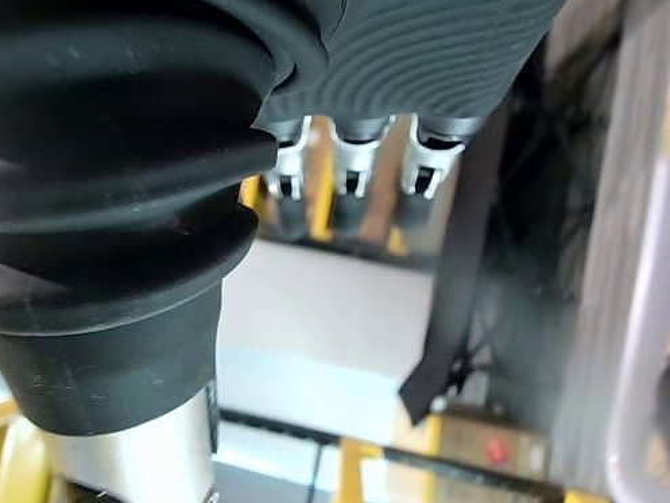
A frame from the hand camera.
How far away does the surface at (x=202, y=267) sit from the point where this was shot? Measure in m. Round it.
Approx. 0.06 m
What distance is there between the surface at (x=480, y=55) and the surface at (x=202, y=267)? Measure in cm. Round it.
Approx. 6 cm
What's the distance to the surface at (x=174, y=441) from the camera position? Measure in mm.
Approx. 77 mm
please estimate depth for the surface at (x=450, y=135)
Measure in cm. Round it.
Approx. 11 cm
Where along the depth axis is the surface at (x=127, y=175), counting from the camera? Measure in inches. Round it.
Approx. 2 in
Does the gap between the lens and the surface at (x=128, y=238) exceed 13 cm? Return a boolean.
False
